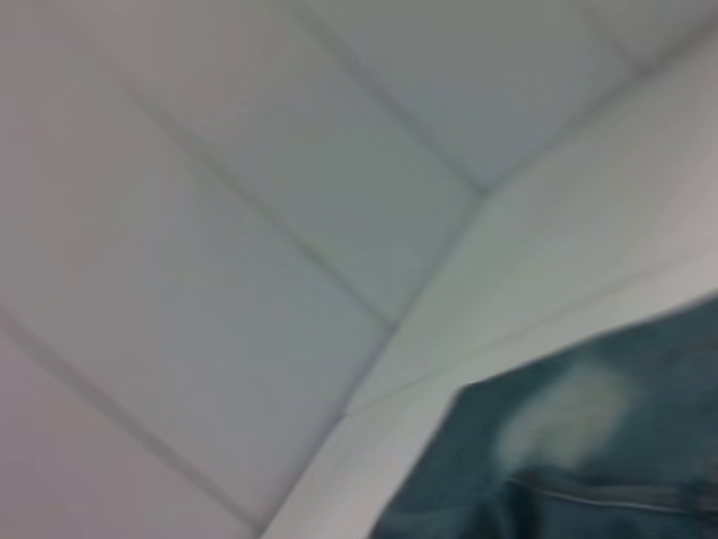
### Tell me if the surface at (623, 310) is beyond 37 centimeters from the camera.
Yes.

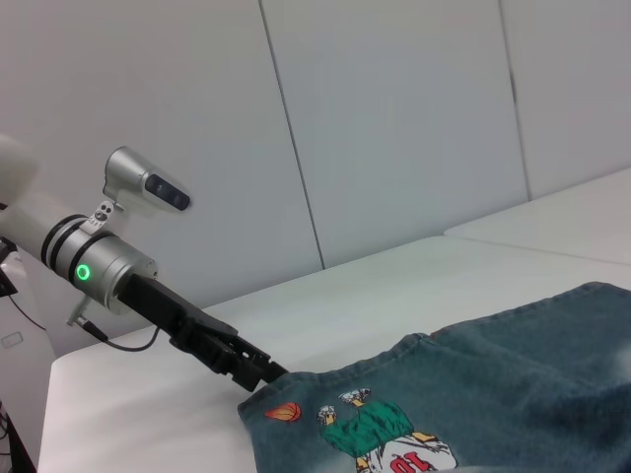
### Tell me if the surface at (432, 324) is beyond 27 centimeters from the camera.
Yes.

